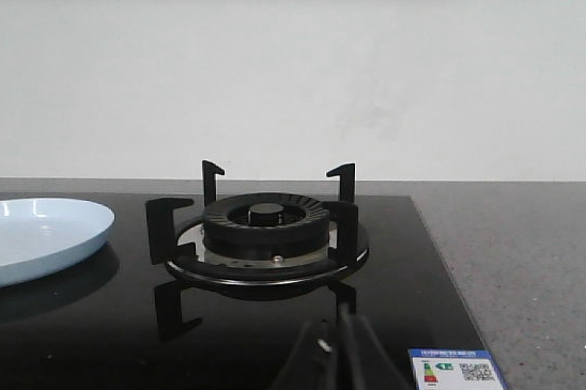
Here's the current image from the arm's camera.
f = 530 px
(1) In this wrist-camera shot, is the blue energy label at pixel [463, 383] to the right or the left of the pale blue plate at pixel [35, 238]?
(A) left
(B) right
Solution: (B) right
(2) With the blue energy label at pixel [463, 383] as the destination, does the pale blue plate at pixel [35, 238] travel closer to the camera or farther from the camera?
(A) closer
(B) farther
Solution: (A) closer
(3) Which way, up or down in the image, would the pale blue plate at pixel [35, 238] have to slide to end up at the blue energy label at pixel [463, 383]?
(A) up
(B) down
Solution: (B) down
